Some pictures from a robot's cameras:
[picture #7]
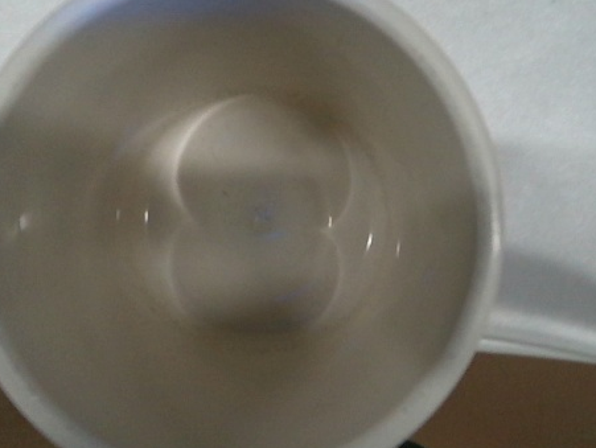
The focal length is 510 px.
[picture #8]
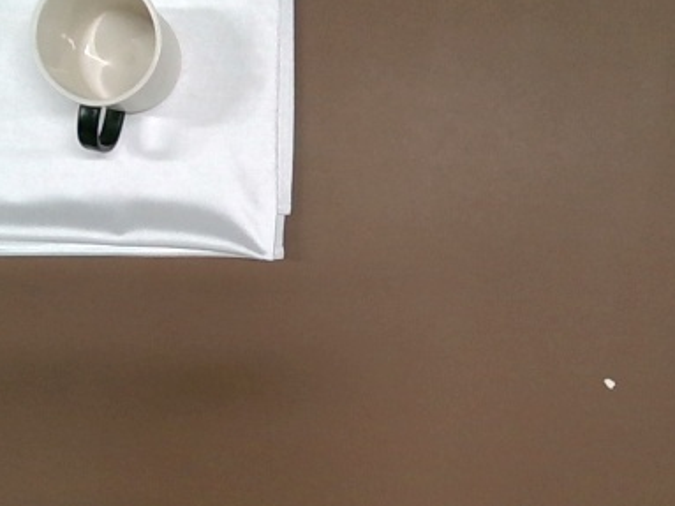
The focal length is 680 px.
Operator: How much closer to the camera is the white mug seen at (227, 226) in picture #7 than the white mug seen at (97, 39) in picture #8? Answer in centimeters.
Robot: 41.3 cm
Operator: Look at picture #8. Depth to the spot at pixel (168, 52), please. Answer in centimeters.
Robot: Around 53.1 cm
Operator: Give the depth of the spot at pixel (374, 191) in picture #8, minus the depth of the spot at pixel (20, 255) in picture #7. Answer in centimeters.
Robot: 48.3 cm
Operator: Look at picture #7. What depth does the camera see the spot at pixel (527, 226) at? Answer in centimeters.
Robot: Around 21.9 cm
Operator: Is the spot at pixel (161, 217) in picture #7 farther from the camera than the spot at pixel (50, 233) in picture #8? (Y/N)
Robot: N
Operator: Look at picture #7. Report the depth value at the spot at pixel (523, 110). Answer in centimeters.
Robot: Around 21.7 cm
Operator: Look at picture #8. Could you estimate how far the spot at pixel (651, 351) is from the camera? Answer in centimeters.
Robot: Around 58.4 cm
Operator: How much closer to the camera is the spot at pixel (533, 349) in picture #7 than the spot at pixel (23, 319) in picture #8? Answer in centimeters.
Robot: 36.7 cm
